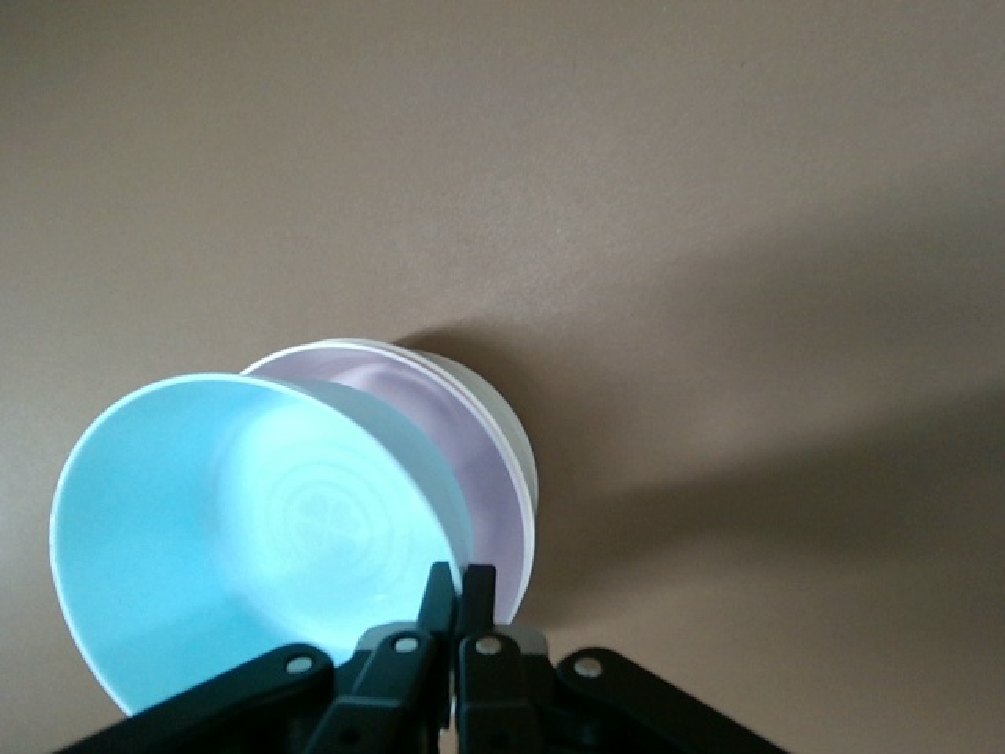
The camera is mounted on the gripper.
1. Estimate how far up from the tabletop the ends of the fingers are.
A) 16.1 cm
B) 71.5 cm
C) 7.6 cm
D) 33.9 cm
C) 7.6 cm
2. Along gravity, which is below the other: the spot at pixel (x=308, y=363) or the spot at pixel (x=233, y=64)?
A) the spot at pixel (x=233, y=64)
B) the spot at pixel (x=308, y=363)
A) the spot at pixel (x=233, y=64)
